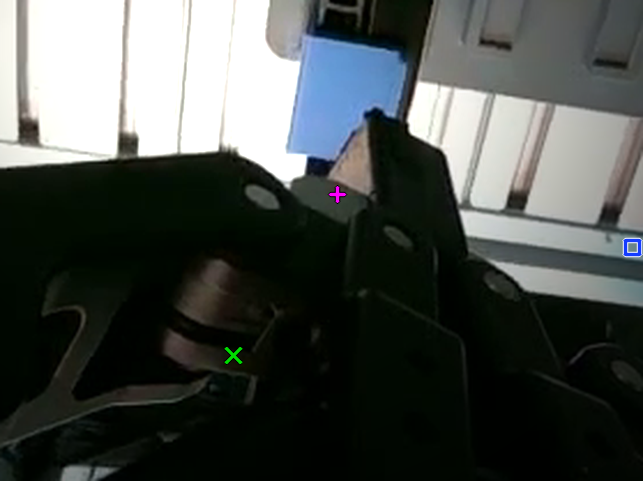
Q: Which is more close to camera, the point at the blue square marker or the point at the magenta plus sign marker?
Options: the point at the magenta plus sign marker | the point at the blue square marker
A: the point at the magenta plus sign marker
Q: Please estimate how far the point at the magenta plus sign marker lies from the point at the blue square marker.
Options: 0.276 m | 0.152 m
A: 0.276 m
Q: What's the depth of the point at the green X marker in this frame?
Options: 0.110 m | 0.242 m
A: 0.110 m
